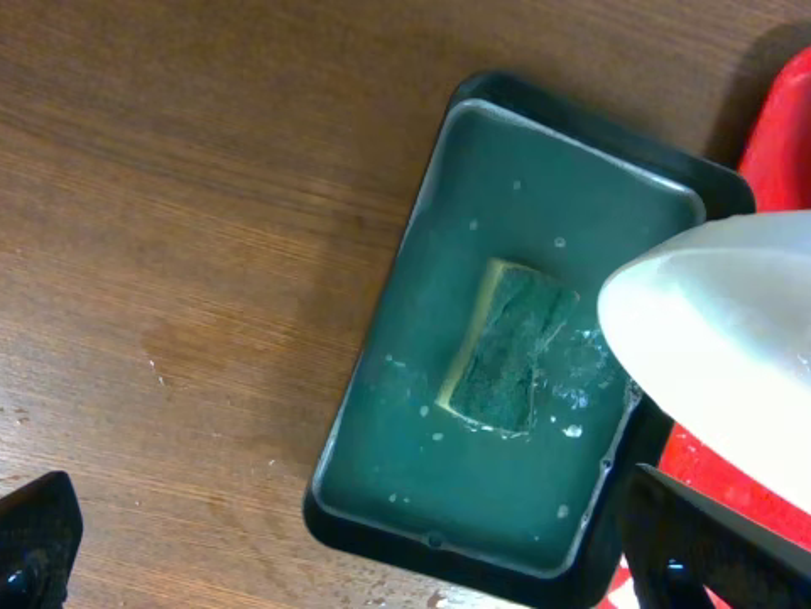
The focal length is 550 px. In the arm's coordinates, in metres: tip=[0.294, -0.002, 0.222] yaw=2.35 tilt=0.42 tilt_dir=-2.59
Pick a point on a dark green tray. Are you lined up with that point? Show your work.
Dark green tray: at (473, 504)
Going straight down, the gripper lands at: (313, 341)
Gap right in the image ≈ 0.100 m
Gap up in the image ≈ -0.103 m
Image right, in the arm's axes = (cos(yaw), sin(yaw)) = (cos(2.35), sin(2.35)) = (-0.703, 0.711)
Image up, in the arm's axes = (-sin(yaw), cos(yaw)) = (-0.711, -0.703)
Move = gap right × image right + gap up × image up = 0.100 × (-0.703, 0.711) + (-0.103) × (-0.711, -0.703) = (0.003, 0.144) m
Goal = tip + move = (0.294, -0.002) + (0.003, 0.144) = (0.297, 0.142) m
Distance to move = √(0.003² + 0.144²) = 0.144 m
Lined up (within 0.02 m)? 0.144 ≥ 0.02, so no
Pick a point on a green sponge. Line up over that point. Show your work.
Green sponge: at (526, 303)
Going straight down, the gripper lands at: (313, 341)
Gap right in the image ≈ 0.127 m
Gap up in the image ≈ 0.023 m
Image right, in the arm's axes = (cos(yaw), sin(yaw)) = (cos(2.35), sin(2.35)) = (-0.703, 0.711)
Image up, in the arm's axes = (-sin(yaw), cos(yaw)) = (-0.711, -0.703)
Move = gap right × image right + gap up × image up = 0.127 × (-0.703, 0.711) + 0.023 × (-0.711, -0.703) = (-0.106, 0.074) m
Goal = tip + move = (0.294, -0.002) + (-0.106, 0.074) = (0.188, 0.072) m
Distance to move = √((-0.106)² + 0.074²) = 0.129 m
Lined up to begin with (within 0.02 m)? 0.129 ≥ 0.02, so no
